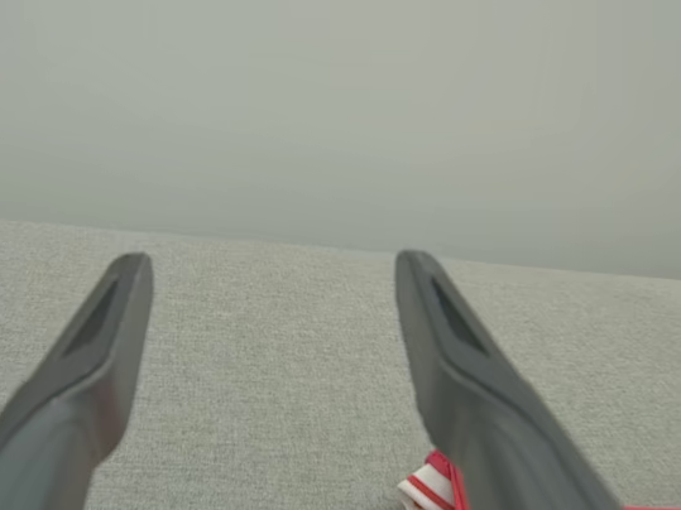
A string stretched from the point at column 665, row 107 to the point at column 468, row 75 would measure 9.1 inches.
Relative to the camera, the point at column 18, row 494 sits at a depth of 2.4 inches.
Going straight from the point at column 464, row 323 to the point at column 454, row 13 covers 24.1 inches.
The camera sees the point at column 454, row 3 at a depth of 25.0 inches.
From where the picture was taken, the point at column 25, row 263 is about 15.2 inches away.
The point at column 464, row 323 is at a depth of 3.7 inches.
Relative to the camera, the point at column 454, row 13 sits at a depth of 25.2 inches.
